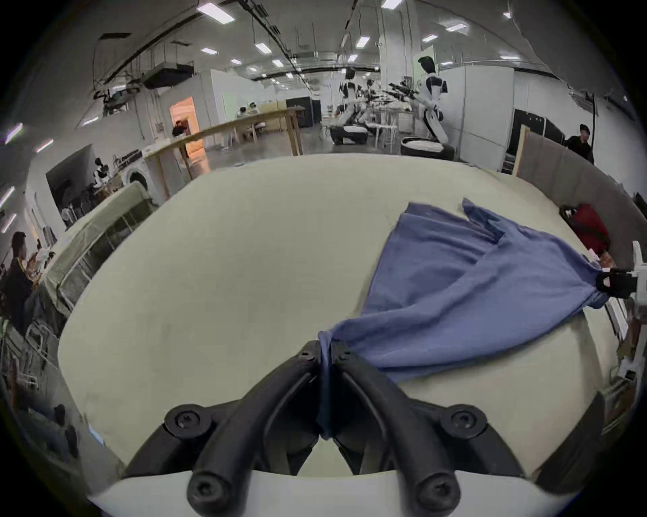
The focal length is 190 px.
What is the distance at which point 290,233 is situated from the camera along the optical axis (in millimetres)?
356

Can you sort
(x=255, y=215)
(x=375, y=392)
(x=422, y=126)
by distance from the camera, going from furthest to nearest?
(x=422, y=126) > (x=255, y=215) > (x=375, y=392)

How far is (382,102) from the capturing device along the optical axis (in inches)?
124.57

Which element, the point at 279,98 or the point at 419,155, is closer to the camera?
the point at 419,155

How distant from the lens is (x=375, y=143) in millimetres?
3164

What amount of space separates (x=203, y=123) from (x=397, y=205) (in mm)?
7313

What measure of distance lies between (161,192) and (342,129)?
300.9 cm

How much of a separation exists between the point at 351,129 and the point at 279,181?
317.6cm

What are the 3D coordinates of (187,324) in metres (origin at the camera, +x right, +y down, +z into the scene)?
(-0.192, 0.092, 0.216)

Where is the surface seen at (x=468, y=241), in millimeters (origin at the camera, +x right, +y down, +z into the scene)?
(230, -28, 249)

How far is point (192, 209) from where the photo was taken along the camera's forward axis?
524 mm

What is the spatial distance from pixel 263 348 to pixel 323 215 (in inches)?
11.37

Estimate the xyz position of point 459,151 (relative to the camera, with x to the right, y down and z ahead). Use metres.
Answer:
(2.304, -1.822, 2.385)

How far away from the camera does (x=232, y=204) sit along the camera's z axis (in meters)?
0.496

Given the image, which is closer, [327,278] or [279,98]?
[327,278]

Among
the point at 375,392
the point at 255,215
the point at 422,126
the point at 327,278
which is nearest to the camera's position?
the point at 375,392

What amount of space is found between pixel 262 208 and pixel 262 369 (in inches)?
14.89

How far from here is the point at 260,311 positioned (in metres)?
0.231

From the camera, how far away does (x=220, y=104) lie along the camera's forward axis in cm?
431.5

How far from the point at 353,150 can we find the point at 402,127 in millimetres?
2400

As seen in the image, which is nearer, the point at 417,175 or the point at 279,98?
the point at 417,175

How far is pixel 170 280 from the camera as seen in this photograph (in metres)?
0.284

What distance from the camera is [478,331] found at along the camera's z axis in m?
0.146
